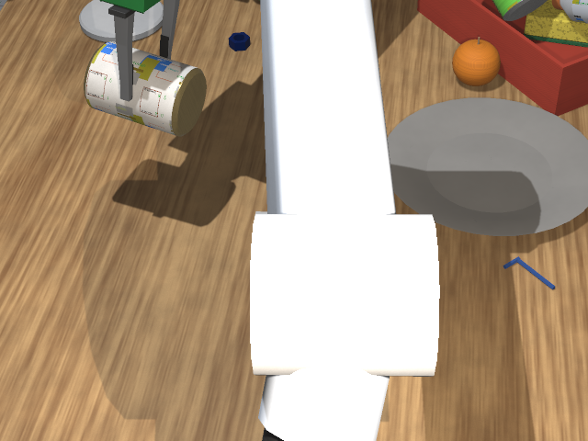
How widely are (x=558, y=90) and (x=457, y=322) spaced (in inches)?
14.95

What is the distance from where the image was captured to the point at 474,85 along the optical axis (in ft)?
4.48

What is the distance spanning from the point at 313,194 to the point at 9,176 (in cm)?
82.2

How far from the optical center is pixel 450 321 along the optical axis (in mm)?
1077

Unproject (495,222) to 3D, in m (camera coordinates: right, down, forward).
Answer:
(0.223, 0.003, 1.167)

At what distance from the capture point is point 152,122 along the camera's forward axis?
1088 millimetres

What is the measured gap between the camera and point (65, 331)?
1.08 meters

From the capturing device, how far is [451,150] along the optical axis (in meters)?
1.27

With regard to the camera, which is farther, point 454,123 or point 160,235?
point 454,123

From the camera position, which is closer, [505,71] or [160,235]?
[160,235]

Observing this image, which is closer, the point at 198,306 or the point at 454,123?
the point at 198,306

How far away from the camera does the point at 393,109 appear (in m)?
1.34

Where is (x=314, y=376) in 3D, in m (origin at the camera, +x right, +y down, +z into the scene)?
(0.010, 0.074, 0.502)

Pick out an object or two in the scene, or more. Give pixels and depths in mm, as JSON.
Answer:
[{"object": "nut", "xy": [239, 41], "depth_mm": 1444}, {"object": "can", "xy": [153, 92], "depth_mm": 1069}]

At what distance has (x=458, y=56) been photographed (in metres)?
1.35

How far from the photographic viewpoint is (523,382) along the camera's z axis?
1017 millimetres

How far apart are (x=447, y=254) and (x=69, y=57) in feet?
2.04

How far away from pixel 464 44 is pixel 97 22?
516mm
